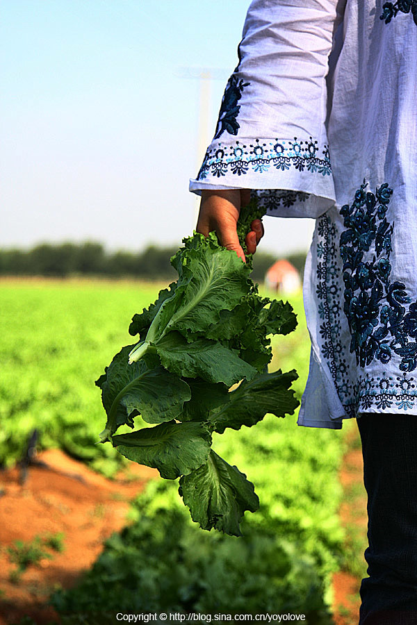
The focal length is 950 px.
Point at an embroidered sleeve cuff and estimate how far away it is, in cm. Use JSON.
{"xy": [272, 173], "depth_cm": 120.6}
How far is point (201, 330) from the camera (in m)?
1.102
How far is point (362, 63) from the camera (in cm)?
124.2
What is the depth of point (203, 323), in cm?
110.7
